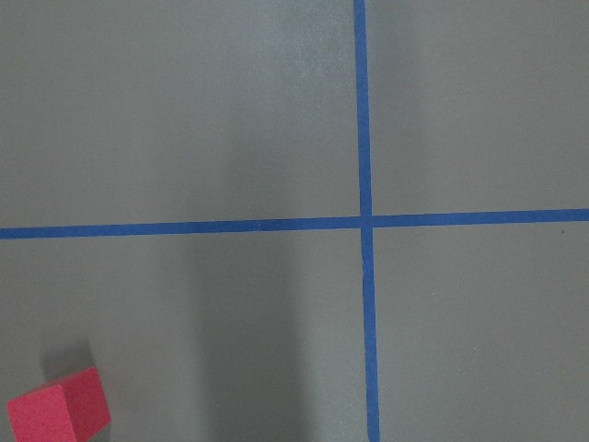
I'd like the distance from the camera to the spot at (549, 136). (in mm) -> 356
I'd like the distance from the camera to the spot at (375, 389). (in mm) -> 361
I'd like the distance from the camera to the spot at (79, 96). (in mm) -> 393
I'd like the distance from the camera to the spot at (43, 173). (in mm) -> 392
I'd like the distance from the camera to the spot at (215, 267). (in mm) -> 376
